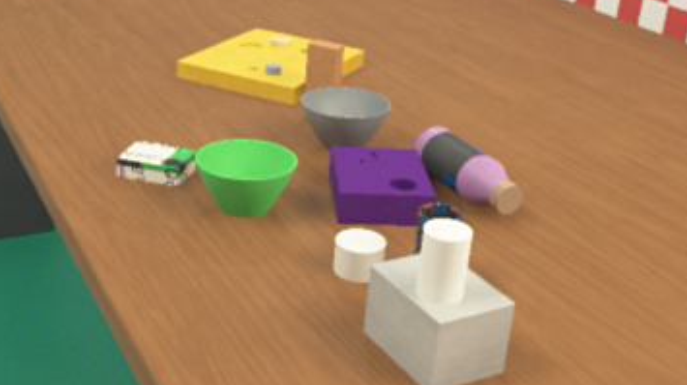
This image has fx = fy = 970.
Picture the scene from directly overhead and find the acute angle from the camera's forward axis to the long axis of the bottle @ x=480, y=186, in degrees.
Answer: 30
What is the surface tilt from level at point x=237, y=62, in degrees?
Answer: 0
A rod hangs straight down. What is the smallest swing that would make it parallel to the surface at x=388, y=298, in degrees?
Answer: 0
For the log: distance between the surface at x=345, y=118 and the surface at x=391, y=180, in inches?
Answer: 4.6
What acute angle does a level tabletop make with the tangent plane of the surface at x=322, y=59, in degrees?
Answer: 90
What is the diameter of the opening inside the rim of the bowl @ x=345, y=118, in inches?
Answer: 3.9
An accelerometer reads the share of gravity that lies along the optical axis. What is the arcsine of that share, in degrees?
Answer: 25
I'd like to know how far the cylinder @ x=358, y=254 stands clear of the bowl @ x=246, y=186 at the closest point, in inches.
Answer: 3.4
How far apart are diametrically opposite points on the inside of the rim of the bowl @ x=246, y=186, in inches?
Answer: 3.7
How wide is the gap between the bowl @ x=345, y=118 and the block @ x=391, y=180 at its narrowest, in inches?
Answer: 1.3
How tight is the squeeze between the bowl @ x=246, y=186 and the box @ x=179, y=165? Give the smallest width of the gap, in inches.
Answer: 1.5
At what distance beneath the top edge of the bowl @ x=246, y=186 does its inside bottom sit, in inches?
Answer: 1.8
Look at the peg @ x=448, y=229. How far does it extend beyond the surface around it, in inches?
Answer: 2.0
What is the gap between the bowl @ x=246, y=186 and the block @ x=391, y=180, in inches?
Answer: 1.7
